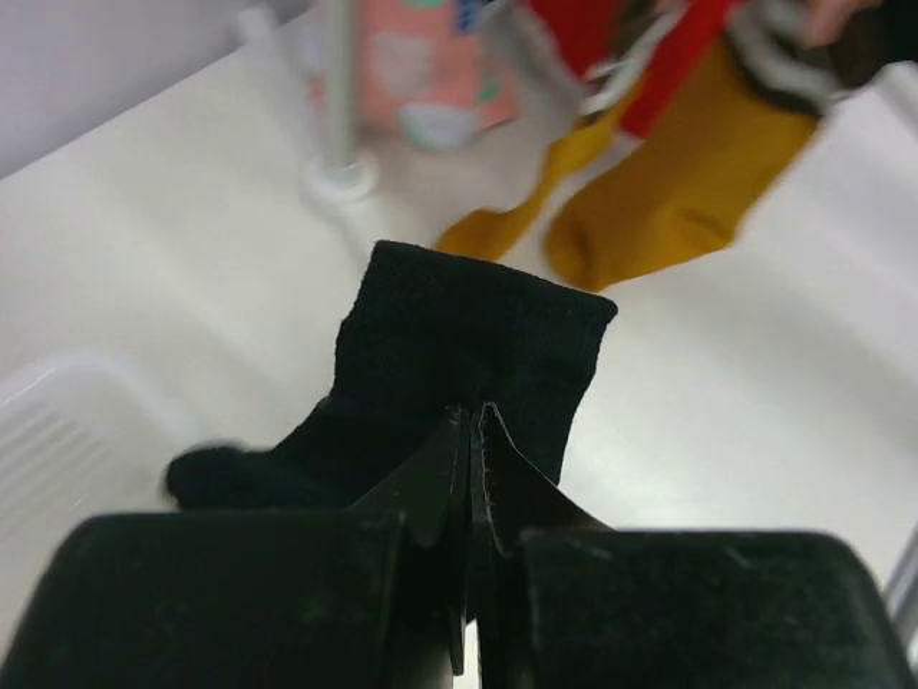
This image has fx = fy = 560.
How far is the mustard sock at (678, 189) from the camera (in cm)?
30.4
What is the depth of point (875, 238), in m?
0.560
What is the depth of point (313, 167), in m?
0.454
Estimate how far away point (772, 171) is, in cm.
24.0
